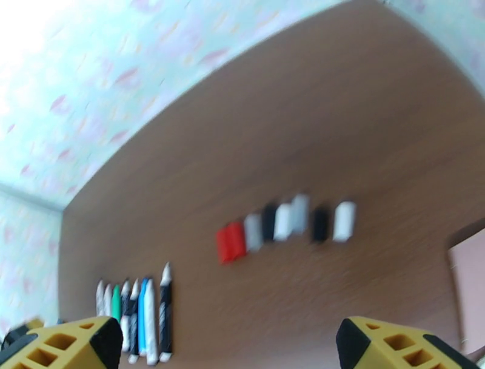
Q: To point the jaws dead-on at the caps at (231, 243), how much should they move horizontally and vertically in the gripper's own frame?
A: 0.7cm to the left; 9.0cm down
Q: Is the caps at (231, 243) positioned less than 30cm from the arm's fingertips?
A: yes
